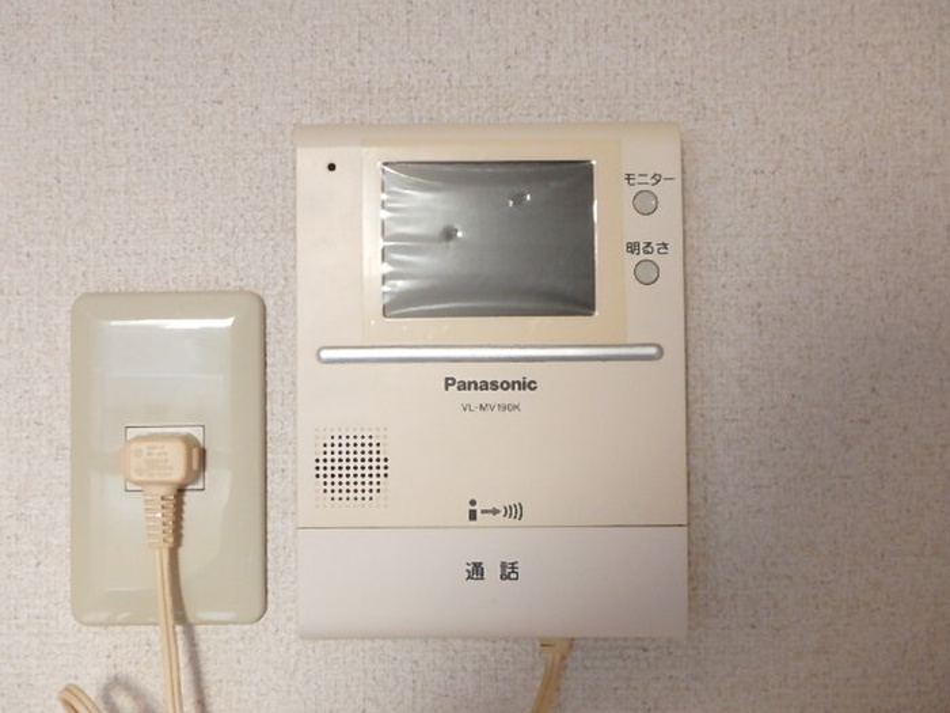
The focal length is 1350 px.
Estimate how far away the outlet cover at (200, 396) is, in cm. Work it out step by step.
Edges: (156, 293), (156, 624)
Actual size ~ 11.8 cm
Apparent size = 624 - 293 = 331 px
Distance = focal length * actual size / apparent size = 1350 * 11.8 / 331 = 48.1 cm
